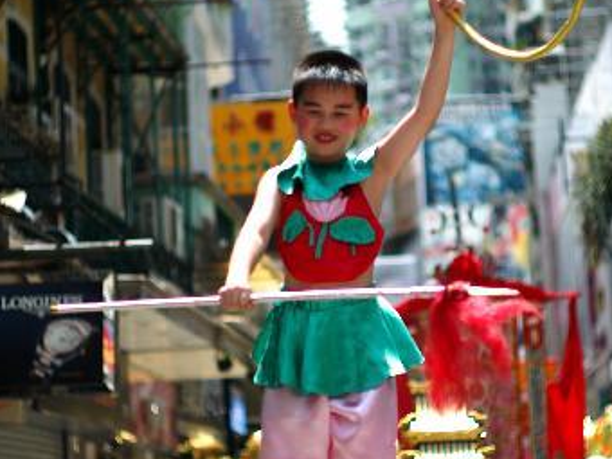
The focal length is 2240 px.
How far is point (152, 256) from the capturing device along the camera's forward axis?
3127 centimetres

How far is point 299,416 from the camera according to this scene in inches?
256

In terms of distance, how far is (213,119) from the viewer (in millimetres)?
54139

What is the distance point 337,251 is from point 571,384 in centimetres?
1022

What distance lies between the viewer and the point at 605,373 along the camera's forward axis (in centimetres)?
7710

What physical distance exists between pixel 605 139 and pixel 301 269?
23408 mm

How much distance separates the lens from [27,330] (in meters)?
19.5

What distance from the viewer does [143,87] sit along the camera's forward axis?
3930 centimetres

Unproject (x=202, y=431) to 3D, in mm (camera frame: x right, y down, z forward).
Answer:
(-2166, 4220, 46840)

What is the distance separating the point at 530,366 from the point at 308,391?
35.1 feet

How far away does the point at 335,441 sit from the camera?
6.49 m

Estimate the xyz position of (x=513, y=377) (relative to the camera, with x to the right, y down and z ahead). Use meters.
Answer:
(1.55, 1.10, 16.65)

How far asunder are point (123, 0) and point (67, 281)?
37.4 feet

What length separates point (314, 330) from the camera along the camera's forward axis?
658cm

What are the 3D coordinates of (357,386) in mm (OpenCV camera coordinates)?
(150, 456, 6517)

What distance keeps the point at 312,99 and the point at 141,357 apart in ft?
88.5

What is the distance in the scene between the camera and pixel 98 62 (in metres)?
33.0

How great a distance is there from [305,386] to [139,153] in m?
29.6
